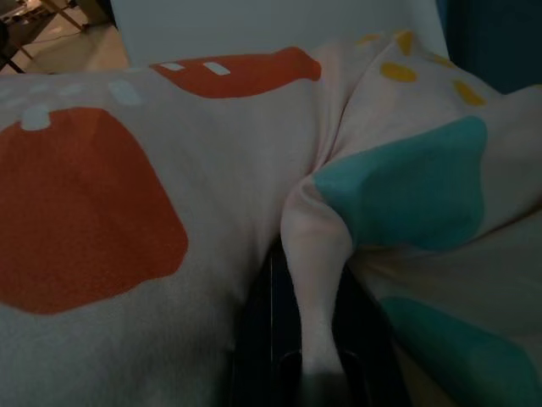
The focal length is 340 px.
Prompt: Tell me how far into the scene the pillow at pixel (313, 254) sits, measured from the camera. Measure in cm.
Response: I'd estimate 7.1 cm.

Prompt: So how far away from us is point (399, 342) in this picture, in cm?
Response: Somewhere near 7.7 cm.

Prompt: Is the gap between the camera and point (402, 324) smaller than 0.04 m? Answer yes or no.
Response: No.

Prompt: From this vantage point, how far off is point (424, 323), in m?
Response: Point (424, 323) sits about 0.080 m away.

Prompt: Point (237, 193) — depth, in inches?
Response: Approximately 3.5 in.

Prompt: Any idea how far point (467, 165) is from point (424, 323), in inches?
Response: Just about 1.6 in.

